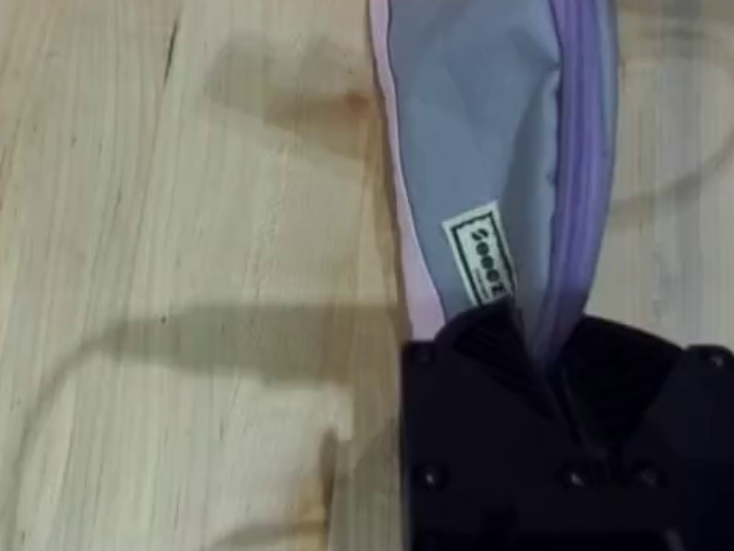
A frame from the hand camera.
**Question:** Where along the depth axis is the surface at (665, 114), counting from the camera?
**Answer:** It's roughly 11.0 inches from the lens.

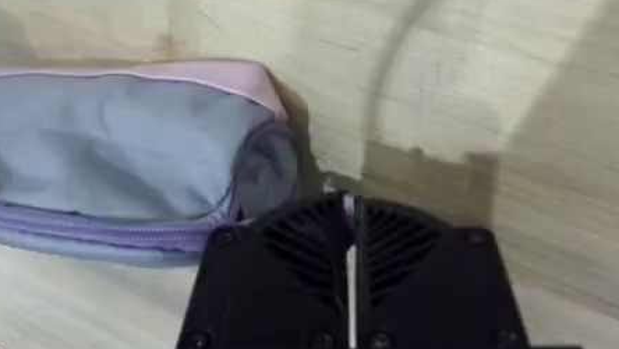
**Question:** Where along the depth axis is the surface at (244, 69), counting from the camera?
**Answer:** It's roughly 9.1 inches from the lens.

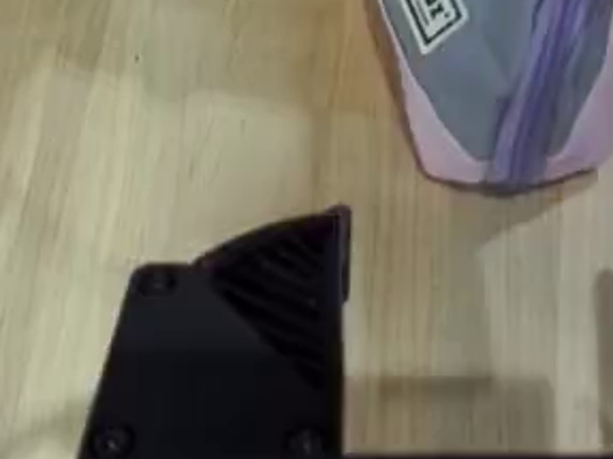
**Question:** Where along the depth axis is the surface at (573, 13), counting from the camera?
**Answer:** It's roughly 8.6 inches from the lens.

